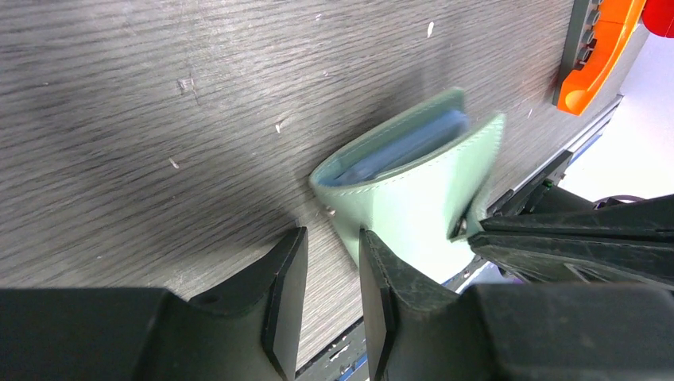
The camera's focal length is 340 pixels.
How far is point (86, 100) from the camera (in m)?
0.075
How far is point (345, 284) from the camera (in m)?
0.206
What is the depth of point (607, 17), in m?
0.241
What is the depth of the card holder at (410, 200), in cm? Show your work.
Real span ≈ 7.7 cm
Opposite edges: (344, 243), (497, 152)
Apparent span = √((497 - 344)² + (243 - 152)²) = 178 px
Distance = focal length · real span / apparent span = 340 · 7.7 / 178 = 14.7 cm
